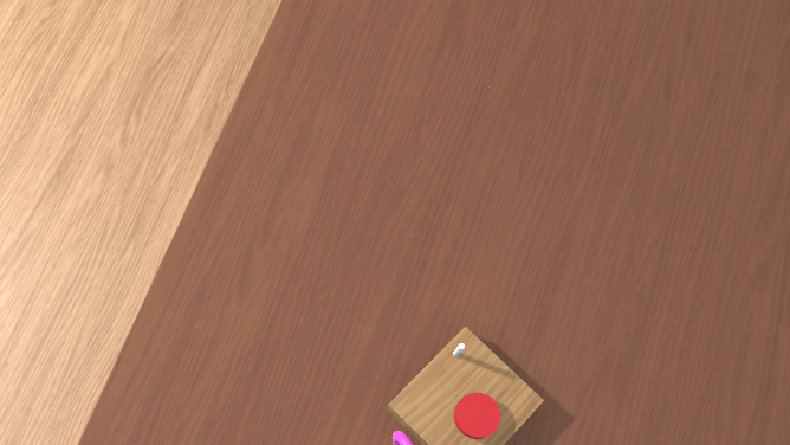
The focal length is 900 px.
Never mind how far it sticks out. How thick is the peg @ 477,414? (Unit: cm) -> 4.7 centimeters
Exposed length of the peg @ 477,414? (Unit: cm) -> 1.1 centimeters
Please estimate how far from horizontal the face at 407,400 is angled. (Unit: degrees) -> 0 deg
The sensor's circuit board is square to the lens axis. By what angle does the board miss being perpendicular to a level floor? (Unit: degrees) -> 68 deg
